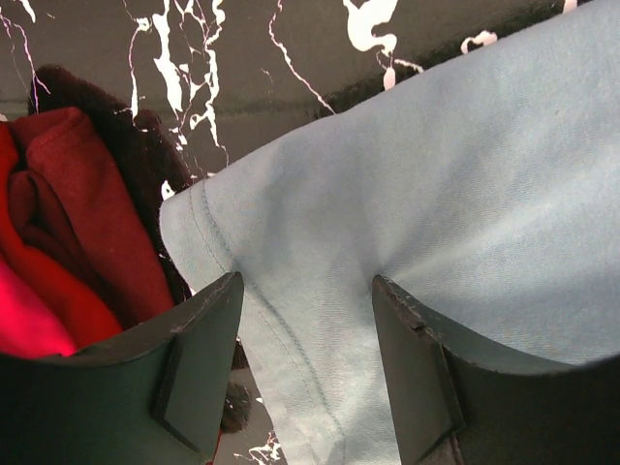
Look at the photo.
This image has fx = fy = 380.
point column 309, row 418 camera depth (centimetres) ... 17.5
depth of point column 144, row 191 (centimetres) ... 18.6
point column 14, row 266 z distance from camera (centimetres) ... 15.9
